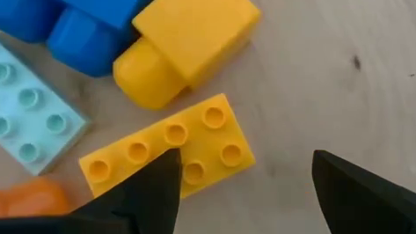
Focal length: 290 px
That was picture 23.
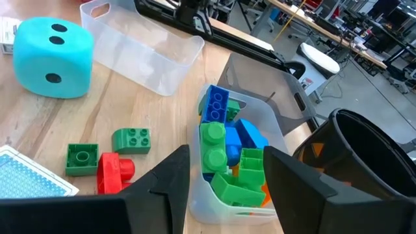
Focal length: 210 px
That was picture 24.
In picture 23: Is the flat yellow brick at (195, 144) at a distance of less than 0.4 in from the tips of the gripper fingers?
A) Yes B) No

B) No

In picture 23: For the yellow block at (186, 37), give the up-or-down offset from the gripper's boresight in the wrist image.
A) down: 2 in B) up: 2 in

B) up: 2 in

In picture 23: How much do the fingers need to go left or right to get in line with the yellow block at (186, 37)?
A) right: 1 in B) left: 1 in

B) left: 1 in

